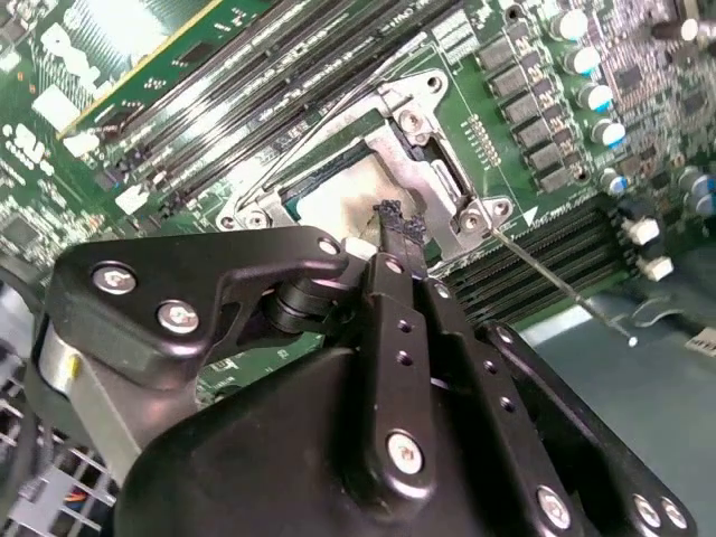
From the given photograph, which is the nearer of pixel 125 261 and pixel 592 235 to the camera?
pixel 125 261

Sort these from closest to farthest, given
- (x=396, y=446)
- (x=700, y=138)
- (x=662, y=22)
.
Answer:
(x=396, y=446)
(x=662, y=22)
(x=700, y=138)

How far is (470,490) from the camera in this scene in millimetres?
70

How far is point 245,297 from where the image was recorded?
9.4 cm

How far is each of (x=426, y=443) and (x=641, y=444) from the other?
0.123m

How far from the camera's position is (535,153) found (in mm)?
159

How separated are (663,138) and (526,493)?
0.513ft

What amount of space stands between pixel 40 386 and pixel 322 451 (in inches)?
2.06

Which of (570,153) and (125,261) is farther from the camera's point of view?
(570,153)

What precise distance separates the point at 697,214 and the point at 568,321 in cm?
6.7

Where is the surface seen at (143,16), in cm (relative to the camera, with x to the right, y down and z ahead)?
(-6.9, -8.1, 14.2)

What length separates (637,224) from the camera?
0.539 ft

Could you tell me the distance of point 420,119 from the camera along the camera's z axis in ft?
0.499

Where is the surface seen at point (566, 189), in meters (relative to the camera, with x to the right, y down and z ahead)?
(0.083, -0.030, 0.173)

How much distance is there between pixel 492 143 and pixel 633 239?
0.065 m

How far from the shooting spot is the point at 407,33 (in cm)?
14.3

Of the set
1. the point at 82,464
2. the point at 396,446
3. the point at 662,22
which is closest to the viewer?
the point at 396,446

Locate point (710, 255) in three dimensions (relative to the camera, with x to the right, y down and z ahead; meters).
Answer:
(0.146, -0.004, 0.181)

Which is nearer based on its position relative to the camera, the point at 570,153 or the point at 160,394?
the point at 160,394

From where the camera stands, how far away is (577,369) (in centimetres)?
18.2

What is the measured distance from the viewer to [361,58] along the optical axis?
0.147m

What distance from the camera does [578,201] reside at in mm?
176
